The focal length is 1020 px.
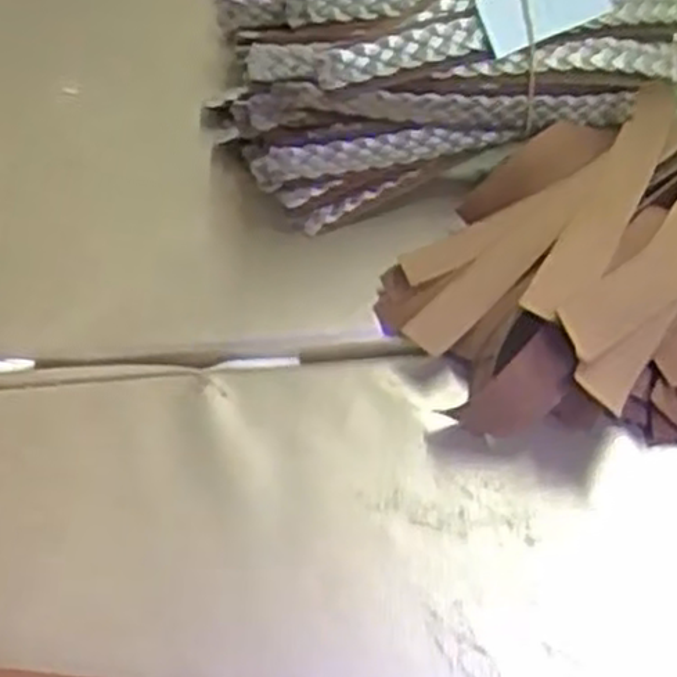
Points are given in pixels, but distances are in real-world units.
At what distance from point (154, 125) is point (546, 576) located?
0.256m

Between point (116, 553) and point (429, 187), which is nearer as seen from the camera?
point (116, 553)

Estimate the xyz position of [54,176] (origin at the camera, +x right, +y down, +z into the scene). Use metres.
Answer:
(-0.121, -0.069, 0.430)

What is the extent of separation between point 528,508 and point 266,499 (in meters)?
0.083

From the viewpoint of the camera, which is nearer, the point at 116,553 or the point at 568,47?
the point at 116,553

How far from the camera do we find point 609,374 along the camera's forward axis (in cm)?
31.7

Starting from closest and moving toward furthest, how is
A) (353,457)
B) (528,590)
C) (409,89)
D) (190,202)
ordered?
(528,590)
(353,457)
(409,89)
(190,202)

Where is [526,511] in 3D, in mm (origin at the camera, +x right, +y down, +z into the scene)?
(59, 54, 320)

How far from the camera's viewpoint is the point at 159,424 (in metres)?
0.347

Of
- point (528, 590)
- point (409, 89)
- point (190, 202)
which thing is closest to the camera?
point (528, 590)

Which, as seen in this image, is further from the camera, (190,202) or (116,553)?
(190,202)

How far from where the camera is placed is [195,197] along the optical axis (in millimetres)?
422

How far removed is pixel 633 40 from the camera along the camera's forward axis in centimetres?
39.1

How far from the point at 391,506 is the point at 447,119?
0.153 metres

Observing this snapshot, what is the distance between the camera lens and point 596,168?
36.8 centimetres

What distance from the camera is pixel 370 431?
0.342m

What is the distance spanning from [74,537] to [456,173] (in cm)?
20.4

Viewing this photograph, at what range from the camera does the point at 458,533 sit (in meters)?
0.316

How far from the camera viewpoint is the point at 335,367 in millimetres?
358

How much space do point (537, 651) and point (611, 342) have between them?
0.320 ft

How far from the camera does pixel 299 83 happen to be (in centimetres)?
37.1

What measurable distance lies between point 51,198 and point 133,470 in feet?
0.477

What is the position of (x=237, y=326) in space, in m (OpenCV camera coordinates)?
(-0.038, -0.005, 0.381)
